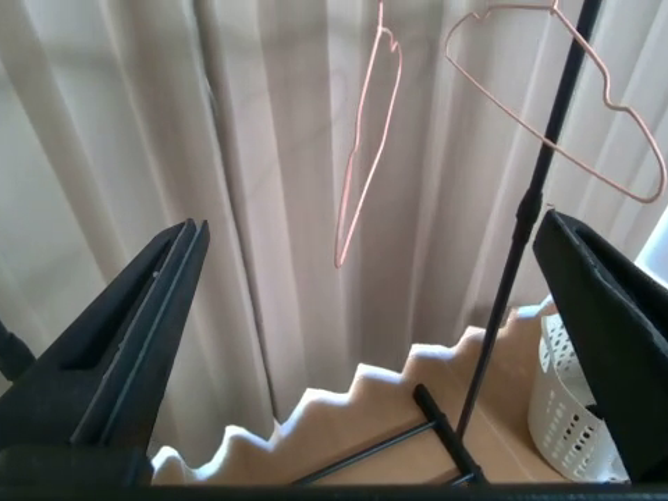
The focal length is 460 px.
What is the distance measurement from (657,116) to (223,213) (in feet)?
3.803

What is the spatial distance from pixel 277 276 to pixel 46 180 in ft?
1.493

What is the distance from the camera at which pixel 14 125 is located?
0.617 meters

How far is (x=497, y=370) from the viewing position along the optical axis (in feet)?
4.833

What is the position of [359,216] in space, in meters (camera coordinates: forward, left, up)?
(1.008, -0.055, 0.077)

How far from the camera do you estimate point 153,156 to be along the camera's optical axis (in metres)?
0.734

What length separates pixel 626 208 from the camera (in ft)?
4.676

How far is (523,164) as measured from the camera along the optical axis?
1125mm

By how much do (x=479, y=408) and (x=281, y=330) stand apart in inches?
27.53

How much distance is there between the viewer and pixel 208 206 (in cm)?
79.6

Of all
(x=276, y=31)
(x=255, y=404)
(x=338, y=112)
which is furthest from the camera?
(x=255, y=404)

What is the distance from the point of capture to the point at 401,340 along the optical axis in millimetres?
1335

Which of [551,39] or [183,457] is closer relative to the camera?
[551,39]

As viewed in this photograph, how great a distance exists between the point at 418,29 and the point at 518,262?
0.435 meters

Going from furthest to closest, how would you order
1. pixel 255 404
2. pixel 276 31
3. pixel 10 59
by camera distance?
1. pixel 255 404
2. pixel 276 31
3. pixel 10 59

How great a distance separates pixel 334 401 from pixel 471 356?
48.2 cm

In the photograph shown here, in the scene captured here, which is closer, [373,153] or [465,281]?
[373,153]

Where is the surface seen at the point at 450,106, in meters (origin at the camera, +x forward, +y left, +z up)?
(0.888, -0.226, 0.283)

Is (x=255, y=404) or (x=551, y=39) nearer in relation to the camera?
(x=551, y=39)

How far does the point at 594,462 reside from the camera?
3.444 feet

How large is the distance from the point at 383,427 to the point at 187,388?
1.937 feet

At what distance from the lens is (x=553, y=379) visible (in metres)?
1.056

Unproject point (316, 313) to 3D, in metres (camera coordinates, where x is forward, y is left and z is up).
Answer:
(1.124, 0.045, -0.155)
